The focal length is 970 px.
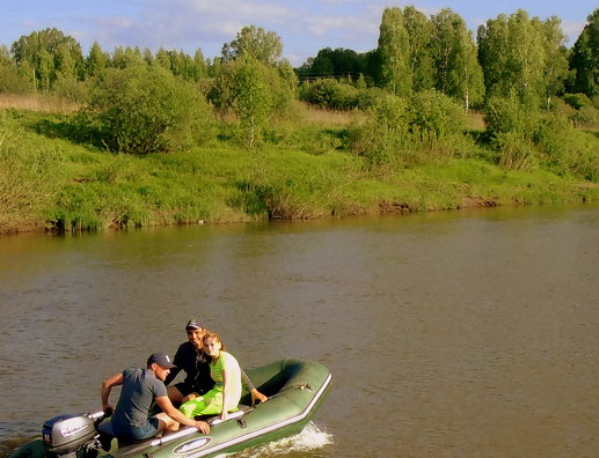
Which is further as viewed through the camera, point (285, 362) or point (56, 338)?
point (56, 338)

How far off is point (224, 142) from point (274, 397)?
1200 inches

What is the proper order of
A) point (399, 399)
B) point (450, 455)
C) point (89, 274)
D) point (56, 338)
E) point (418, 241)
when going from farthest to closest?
1. point (418, 241)
2. point (89, 274)
3. point (56, 338)
4. point (399, 399)
5. point (450, 455)

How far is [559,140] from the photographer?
45387mm

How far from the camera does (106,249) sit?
25.3 meters

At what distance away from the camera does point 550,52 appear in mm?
68368

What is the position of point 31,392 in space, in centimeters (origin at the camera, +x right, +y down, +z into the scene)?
(-326, 200, 1162)

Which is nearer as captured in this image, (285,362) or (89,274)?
(285,362)

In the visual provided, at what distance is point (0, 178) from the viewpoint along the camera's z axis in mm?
27672

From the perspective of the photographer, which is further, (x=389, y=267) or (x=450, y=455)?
(x=389, y=267)

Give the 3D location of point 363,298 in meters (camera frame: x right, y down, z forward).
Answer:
(1.16, 1.29, 18.16)

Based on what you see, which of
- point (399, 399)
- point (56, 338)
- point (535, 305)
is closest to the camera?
point (399, 399)

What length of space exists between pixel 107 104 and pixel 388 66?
26.3 m

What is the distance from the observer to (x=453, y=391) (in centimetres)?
1211

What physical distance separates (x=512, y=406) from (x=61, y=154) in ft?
82.0

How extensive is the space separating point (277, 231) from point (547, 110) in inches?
1342

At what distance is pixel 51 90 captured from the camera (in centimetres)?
4881

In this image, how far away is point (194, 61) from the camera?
66366 millimetres

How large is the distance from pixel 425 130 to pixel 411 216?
336 inches

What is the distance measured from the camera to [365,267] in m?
22.1

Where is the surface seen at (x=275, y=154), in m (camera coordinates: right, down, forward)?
(-0.98, -2.98, 38.67)

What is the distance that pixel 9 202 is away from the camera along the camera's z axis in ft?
92.2

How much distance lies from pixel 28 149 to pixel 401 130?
17.5m
